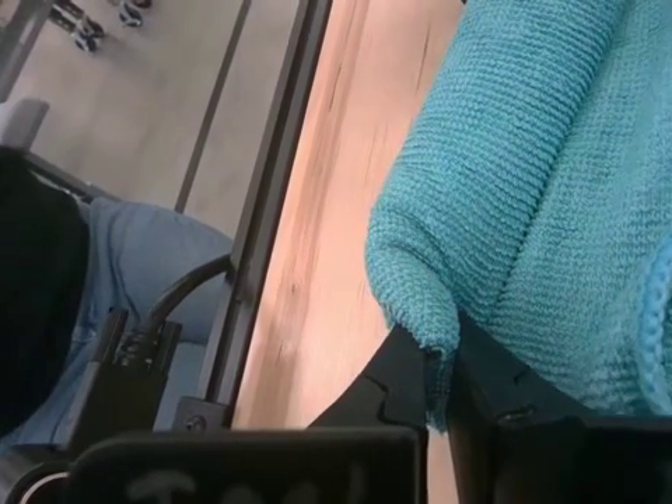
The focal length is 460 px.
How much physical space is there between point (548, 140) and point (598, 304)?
0.046 m

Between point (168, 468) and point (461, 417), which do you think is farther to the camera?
point (461, 417)

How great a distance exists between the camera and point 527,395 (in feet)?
0.210

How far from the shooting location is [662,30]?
0.373ft

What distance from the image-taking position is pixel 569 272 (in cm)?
10.4

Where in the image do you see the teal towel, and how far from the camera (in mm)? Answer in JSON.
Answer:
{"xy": [419, 329], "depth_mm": 91}

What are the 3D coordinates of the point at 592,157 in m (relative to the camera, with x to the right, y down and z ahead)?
(0.067, -0.025, 0.113)

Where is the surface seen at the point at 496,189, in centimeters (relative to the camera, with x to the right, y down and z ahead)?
(4.2, -1.6, 11.6)

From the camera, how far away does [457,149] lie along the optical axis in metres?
0.119

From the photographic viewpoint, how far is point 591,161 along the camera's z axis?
0.113 meters

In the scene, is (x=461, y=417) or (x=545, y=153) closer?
(x=461, y=417)

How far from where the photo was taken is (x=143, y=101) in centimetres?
172.5

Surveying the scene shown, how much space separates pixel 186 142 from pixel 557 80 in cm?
150.1

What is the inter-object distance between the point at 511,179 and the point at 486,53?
0.130ft

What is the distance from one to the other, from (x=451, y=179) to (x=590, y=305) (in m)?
0.045

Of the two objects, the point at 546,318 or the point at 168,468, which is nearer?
the point at 168,468

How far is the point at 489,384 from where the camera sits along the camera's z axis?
6.9 cm

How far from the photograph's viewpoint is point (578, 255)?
10.4 centimetres
